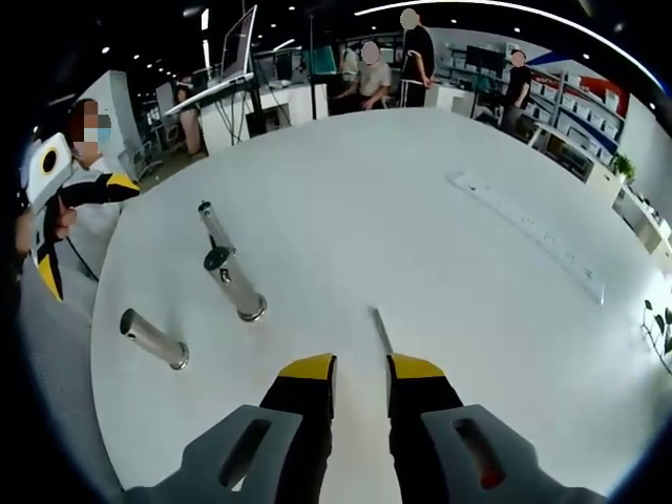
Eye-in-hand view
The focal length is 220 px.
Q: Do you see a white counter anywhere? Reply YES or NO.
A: YES
